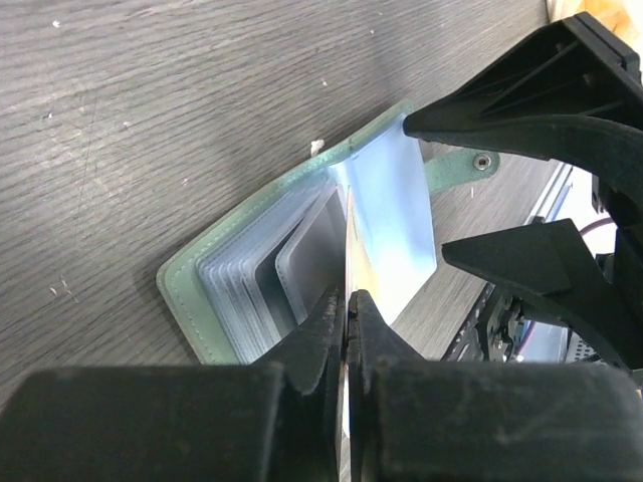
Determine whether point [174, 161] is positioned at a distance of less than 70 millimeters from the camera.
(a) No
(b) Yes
a

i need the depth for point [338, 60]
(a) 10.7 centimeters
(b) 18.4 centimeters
b

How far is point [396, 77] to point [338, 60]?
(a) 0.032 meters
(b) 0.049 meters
b

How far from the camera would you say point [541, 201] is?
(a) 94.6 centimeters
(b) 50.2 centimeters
b

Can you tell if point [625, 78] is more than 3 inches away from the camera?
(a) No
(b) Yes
b

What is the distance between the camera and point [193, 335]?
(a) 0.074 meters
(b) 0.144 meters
b

